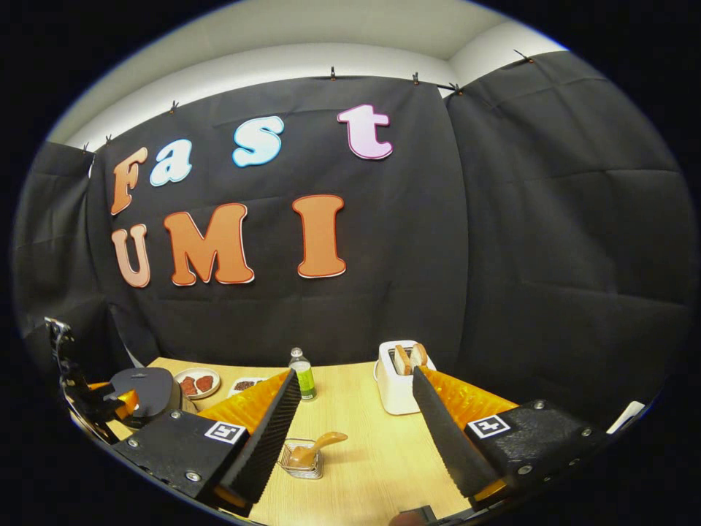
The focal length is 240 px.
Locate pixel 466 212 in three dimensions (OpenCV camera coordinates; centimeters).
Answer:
(44.6, -22.1, 80.2)

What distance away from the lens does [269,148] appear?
2.278 feet

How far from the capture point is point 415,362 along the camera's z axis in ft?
1.599

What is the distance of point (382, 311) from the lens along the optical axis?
82.9cm

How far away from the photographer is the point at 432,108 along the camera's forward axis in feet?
2.409

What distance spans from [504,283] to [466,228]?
0.286 m

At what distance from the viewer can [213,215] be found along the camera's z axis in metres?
0.702

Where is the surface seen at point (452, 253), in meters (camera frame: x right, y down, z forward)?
(0.383, -0.043, 0.817)

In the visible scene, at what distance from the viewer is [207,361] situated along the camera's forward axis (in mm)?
793

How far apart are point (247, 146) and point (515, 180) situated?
92.7 cm

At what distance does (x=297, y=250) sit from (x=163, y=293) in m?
0.628

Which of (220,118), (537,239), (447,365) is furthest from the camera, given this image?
(447,365)

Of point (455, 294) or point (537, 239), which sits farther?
point (455, 294)

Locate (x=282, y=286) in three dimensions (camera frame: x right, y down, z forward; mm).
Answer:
(-233, 92, 776)

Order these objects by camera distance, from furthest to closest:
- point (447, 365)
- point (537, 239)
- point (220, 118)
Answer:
point (447, 365) → point (220, 118) → point (537, 239)

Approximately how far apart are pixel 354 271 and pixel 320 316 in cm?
22.1

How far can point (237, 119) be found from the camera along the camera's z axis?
660 mm

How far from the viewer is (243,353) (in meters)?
0.798

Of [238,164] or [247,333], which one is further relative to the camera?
[247,333]

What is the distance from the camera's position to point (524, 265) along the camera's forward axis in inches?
22.55

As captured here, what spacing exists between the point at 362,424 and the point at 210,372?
1.991ft

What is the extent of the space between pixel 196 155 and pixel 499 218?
1138mm

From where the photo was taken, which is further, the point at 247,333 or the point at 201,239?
the point at 247,333
